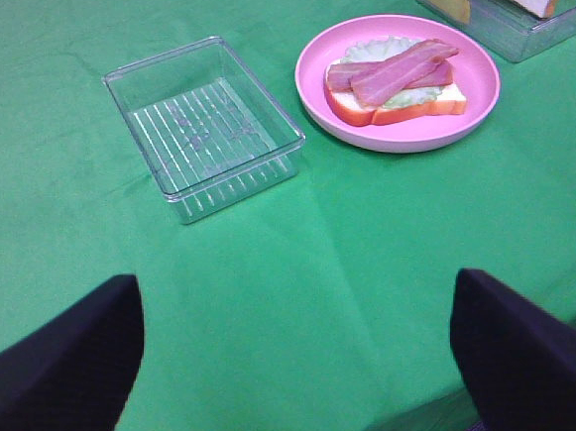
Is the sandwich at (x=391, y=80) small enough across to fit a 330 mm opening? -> yes
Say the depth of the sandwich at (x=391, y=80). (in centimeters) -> 50.7 cm
